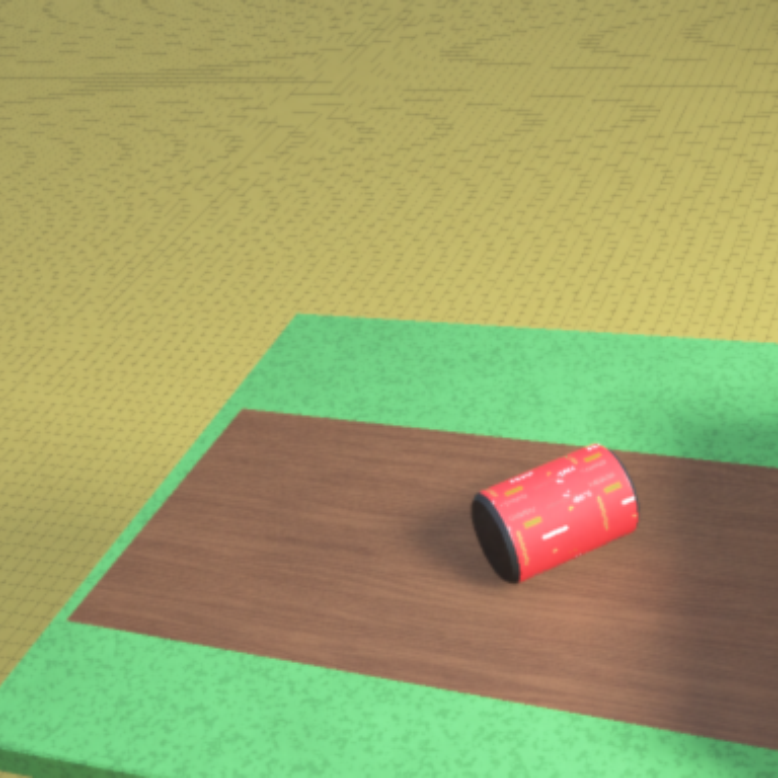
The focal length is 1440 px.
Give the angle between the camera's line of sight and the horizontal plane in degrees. 33
